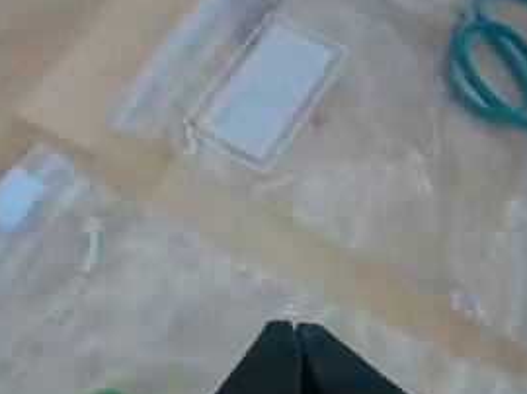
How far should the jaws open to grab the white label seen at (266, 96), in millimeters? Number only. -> 24
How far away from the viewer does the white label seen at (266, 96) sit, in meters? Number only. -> 0.182
